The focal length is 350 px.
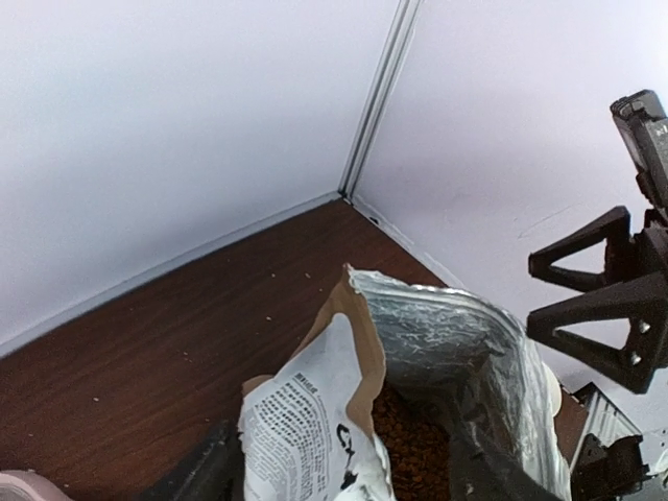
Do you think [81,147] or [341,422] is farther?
[81,147]

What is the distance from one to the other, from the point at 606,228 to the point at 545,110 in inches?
15.80

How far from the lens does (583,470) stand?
42.0 cm

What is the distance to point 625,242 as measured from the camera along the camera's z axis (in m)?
0.179

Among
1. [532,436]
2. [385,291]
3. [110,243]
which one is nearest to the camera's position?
[532,436]

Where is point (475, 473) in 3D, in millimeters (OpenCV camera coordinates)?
(34, 55, 74)

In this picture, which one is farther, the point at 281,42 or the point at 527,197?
the point at 527,197

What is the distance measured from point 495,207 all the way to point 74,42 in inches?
26.88

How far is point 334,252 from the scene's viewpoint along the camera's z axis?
656 mm

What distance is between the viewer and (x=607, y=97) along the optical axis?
0.393 meters

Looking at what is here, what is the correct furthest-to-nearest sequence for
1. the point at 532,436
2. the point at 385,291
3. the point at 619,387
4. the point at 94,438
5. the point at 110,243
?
1. the point at 619,387
2. the point at 110,243
3. the point at 94,438
4. the point at 385,291
5. the point at 532,436

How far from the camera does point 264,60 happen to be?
1.450 feet

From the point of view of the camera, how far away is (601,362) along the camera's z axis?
0.145 metres

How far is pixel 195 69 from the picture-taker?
14.79 inches

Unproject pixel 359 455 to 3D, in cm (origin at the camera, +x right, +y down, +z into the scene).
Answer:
(0.8, 10.2, 16.3)

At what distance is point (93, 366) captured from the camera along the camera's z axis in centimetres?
38.0

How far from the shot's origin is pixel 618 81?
369 millimetres

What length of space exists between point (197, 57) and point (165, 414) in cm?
45.2

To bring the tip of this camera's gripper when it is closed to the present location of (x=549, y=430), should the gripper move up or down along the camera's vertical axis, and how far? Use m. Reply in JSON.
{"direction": "down", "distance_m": 0.043}

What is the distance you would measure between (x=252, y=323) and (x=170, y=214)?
210 millimetres

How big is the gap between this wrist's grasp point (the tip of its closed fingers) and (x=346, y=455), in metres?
0.097

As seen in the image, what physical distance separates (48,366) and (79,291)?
126 millimetres

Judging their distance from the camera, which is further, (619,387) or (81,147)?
(619,387)

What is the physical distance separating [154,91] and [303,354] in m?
0.360

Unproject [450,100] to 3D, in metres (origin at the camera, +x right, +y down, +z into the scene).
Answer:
(0.198, -0.294, 0.585)

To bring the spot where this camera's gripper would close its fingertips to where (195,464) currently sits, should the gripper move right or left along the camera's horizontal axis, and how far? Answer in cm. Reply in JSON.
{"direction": "left", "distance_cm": 3.5}

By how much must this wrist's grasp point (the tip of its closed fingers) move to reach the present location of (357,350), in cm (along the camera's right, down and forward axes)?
(0.7, -0.3, 9.7)
